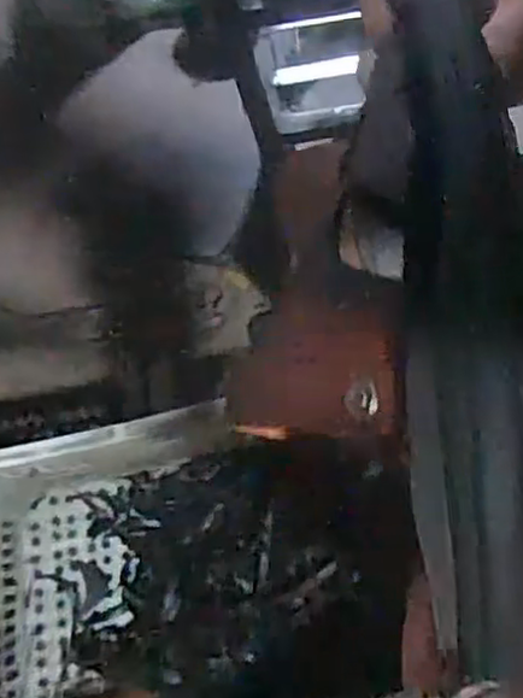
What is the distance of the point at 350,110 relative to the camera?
3.101ft

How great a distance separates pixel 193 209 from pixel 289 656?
2.336 feet

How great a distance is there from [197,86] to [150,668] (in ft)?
2.92

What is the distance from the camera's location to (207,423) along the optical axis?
86.0 cm

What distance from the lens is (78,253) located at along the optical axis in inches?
50.32

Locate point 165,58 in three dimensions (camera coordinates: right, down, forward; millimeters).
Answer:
(-168, -515, 1347)

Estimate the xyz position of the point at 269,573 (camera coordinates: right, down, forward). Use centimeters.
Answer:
(1.7, 25.3, 98.2)

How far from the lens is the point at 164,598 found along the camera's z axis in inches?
42.70

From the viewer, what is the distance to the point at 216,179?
1347 millimetres

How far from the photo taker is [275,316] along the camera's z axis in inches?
48.91

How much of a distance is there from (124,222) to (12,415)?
1.095 feet

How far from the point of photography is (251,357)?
125.3cm

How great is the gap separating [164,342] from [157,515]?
257 millimetres

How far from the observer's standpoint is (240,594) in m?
0.99

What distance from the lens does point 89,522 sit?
1.11m

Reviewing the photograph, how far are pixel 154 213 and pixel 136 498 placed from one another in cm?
46.1

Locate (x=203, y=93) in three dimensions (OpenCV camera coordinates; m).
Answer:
(-0.102, -0.454, 1.351)
